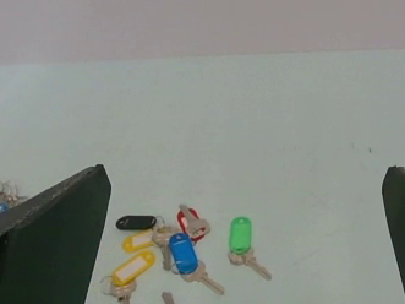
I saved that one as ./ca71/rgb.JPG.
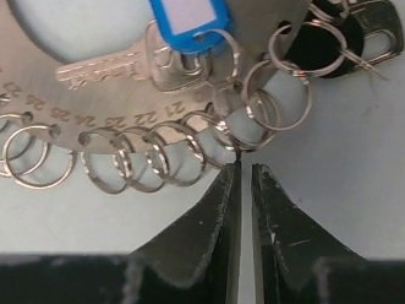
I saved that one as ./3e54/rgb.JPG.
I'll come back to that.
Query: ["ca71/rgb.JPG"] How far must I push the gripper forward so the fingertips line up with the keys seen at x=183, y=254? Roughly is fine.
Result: 121 millimetres.
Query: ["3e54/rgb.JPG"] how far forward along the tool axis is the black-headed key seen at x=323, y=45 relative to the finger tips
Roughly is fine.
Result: 33 millimetres.
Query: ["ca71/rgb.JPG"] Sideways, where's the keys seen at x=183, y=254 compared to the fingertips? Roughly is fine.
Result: Left by 64 millimetres.
